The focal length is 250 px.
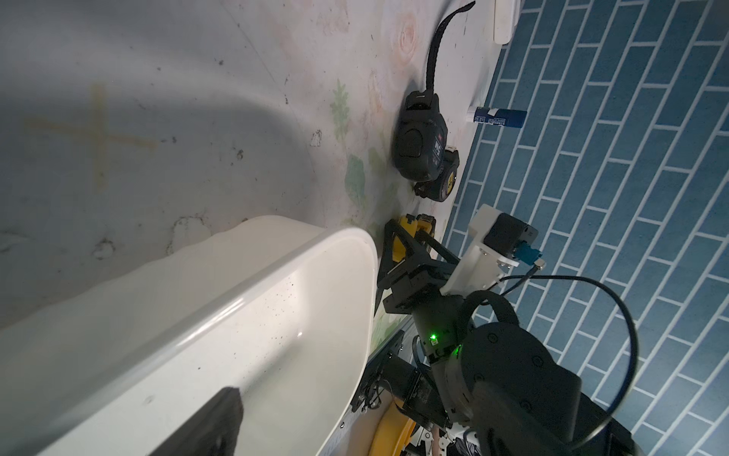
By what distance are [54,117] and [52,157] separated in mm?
11

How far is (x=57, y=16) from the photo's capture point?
0.07 metres

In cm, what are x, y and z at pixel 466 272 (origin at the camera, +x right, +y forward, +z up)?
(10.8, 24.9, -2.6)

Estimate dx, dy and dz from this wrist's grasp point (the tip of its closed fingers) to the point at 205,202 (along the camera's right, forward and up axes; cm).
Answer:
(-7.4, 3.1, 7.0)

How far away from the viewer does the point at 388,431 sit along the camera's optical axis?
1.923ft

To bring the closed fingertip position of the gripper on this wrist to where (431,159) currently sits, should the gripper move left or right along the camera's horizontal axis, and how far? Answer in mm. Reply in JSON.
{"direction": "right", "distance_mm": 77}

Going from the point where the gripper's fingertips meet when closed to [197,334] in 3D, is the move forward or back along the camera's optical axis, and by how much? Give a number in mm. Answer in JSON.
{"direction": "back", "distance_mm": 24}

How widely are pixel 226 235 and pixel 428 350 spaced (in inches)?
8.09

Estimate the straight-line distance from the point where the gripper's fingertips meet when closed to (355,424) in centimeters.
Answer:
52.5

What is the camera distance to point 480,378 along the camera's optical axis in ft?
0.63

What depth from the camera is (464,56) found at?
1.217 ft

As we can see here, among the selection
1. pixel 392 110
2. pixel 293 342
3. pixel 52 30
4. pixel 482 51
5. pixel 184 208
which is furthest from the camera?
pixel 482 51

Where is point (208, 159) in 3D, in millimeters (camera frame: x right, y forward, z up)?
(-70, 121, 37)

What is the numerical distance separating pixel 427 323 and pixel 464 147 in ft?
1.40

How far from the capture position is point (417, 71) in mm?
268

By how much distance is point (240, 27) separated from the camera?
0.375 ft

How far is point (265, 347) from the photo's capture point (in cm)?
19.8

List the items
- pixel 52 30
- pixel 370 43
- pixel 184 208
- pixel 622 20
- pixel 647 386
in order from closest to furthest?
pixel 52 30, pixel 184 208, pixel 370 43, pixel 622 20, pixel 647 386

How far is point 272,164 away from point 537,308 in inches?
28.21

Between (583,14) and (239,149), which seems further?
(583,14)

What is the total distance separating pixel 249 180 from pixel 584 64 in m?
0.70

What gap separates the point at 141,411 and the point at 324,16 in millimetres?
227

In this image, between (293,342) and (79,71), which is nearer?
(79,71)

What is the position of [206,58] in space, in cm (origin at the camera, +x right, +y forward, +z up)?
(-6.3, 10.8, 7.3)

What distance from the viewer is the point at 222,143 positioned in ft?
0.41

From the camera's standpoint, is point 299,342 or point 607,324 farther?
point 607,324

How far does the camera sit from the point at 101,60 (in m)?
0.08
